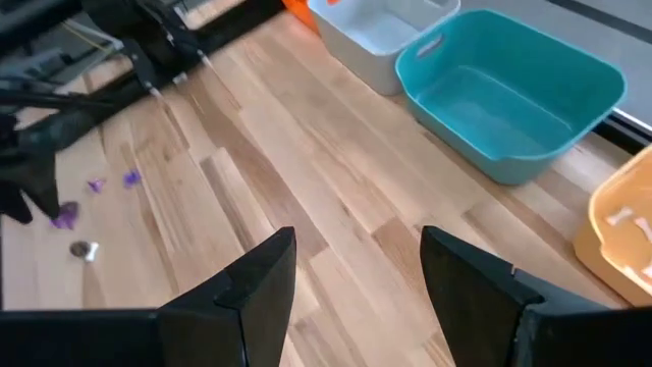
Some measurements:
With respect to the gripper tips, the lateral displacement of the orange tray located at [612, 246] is 25.6 cm right.
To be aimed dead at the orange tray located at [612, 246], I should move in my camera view down.
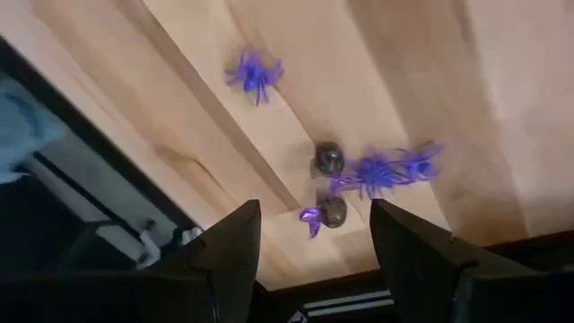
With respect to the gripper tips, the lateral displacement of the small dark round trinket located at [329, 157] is 1.2 cm right.
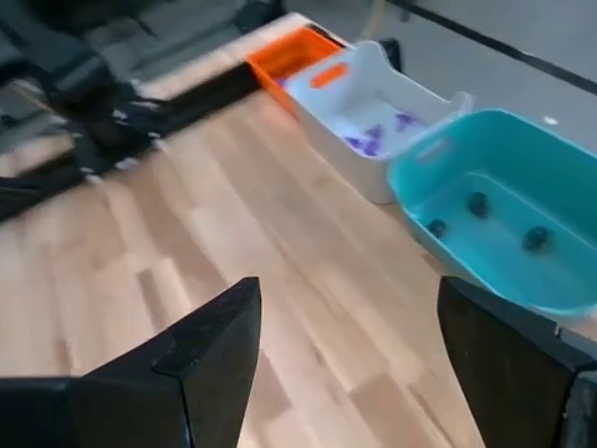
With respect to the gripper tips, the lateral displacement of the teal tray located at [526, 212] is 20.2 cm right.
